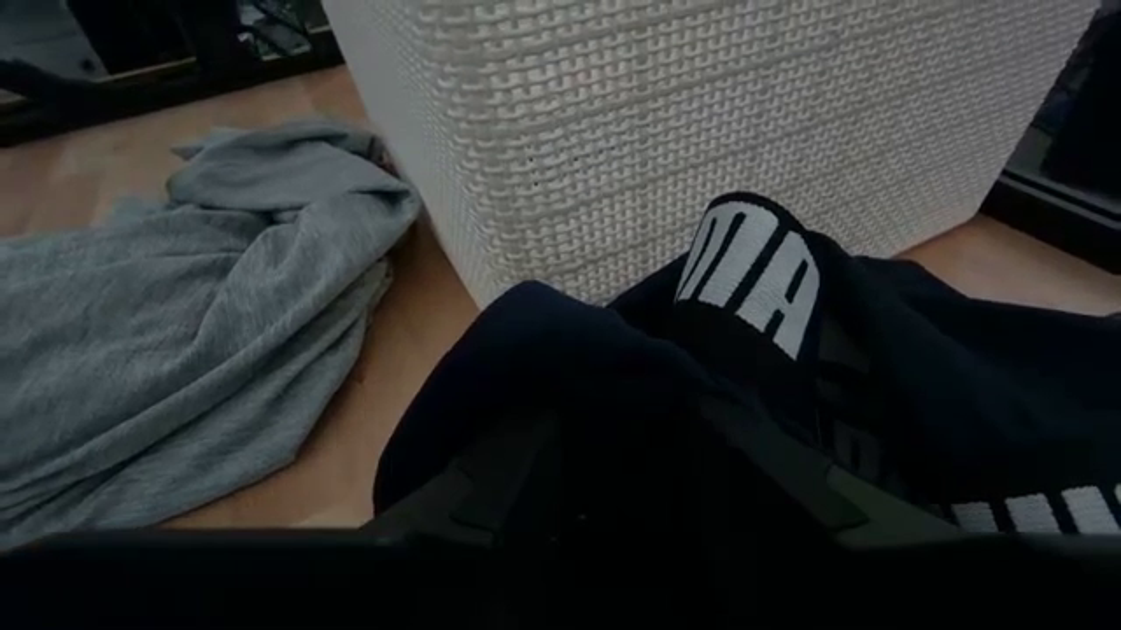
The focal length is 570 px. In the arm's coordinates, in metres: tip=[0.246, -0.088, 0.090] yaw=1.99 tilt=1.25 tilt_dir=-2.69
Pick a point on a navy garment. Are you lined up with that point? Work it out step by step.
Navy garment: pixel (612, 394)
Going straight down, the gripper lands at: (617, 414)
Offset right in the image ≈ -0.001 m
Offset up in the image ≈ -0.009 m (measured parallel to the ground, though from here the point appears above the landing spot)
Image right, in the arm's axes = (cos(yaw), sin(yaw)) = (cos(1.99), sin(1.99)) = (-0.407, 0.913)
Image up, in the arm's axes = (-sin(yaw), cos(yaw)) = (-0.913, -0.407)
Move = offset right × image right + offset up × image up = -0.001 × (-0.407, 0.913) + (-0.009) × (-0.913, -0.407) = (0.009, 0.003) m
New position = tip + move = (0.246, -0.088) + (0.009, 0.003) = (0.255, -0.085) m
Distance to move = √(0.009² + 0.003²) = 0.009 m
Lined up (within 0.02 m)? 0.009 < 0.02, so yes
